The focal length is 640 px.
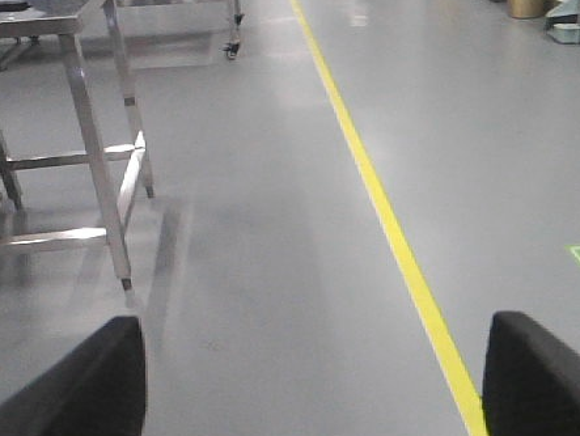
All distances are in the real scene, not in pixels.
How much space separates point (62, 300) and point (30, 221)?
0.488 meters

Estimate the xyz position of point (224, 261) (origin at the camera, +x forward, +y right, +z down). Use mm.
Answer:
(1984, -197, 132)

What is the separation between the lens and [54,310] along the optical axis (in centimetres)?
183.3

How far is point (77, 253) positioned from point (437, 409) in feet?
4.026

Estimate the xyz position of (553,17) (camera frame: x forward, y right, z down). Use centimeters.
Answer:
(380.0, 158.1, -120.4)

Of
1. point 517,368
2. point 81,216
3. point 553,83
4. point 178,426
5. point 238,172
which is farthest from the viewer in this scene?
point 553,83

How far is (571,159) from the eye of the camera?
7.940 ft

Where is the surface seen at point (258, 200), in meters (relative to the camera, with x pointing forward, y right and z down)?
(2.297, -0.109, -0.060)

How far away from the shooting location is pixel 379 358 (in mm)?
1573

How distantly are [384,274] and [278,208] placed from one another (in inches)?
20.73

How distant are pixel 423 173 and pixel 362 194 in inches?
11.09

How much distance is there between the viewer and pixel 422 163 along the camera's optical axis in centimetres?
247.8

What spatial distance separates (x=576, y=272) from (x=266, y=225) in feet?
3.145

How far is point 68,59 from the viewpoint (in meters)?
1.554

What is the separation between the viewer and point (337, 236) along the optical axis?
206.0cm

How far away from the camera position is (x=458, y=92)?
310.5cm

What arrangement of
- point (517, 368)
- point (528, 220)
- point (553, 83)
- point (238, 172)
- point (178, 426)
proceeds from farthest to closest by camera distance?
1. point (553, 83)
2. point (238, 172)
3. point (528, 220)
4. point (178, 426)
5. point (517, 368)

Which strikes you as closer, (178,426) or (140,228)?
(178,426)

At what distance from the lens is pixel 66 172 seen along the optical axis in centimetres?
255.8

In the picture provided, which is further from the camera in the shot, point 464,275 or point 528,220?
point 528,220

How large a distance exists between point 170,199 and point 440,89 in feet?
5.030

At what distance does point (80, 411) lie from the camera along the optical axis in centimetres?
9.2

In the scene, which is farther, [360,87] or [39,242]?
[360,87]
